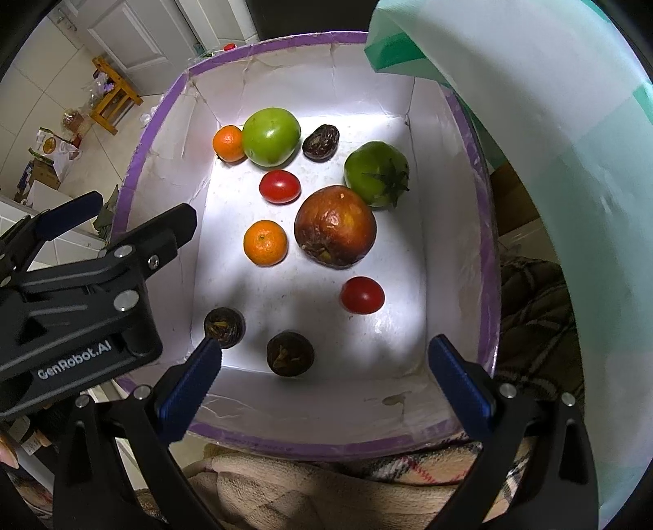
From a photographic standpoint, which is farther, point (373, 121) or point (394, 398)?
point (373, 121)

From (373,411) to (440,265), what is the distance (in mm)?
128

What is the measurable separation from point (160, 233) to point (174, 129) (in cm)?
19.7

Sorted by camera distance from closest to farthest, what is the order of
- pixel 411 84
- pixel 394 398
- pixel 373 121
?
1. pixel 394 398
2. pixel 411 84
3. pixel 373 121

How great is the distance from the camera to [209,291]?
0.844 feet

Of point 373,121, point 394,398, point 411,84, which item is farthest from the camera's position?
point 373,121

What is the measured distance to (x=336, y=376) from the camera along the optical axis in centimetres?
22.8

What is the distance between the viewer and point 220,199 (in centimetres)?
27.4

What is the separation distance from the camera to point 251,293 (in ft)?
0.82

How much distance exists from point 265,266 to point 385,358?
14.9 cm

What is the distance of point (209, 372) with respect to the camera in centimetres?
8.9

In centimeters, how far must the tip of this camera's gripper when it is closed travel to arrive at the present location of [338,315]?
10.9

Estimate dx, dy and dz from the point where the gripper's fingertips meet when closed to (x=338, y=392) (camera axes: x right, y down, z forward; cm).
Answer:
(0.9, 6.7, 6.5)

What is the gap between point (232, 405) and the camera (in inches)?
6.16

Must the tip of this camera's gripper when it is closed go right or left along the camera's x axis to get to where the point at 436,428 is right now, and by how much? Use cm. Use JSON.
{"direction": "right", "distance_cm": 6.0}

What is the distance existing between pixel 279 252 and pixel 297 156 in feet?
0.41

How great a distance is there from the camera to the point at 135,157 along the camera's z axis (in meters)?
0.17

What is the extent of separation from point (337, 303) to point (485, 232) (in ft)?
0.50

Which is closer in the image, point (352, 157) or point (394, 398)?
point (394, 398)

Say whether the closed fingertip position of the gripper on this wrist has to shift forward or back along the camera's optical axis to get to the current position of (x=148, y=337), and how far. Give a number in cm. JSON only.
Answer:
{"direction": "back", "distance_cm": 7.4}

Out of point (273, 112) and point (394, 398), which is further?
point (273, 112)

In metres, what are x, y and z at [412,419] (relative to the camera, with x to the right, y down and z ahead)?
(0.052, 0.091, 0.127)

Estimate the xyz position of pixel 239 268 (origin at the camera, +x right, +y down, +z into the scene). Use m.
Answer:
(-0.092, -0.001, 0.256)

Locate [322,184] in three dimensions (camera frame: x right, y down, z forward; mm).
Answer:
(-4, -92, 263)

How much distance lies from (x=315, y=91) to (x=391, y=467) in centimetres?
36.9

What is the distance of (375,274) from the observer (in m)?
0.24

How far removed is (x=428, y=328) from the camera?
222 mm
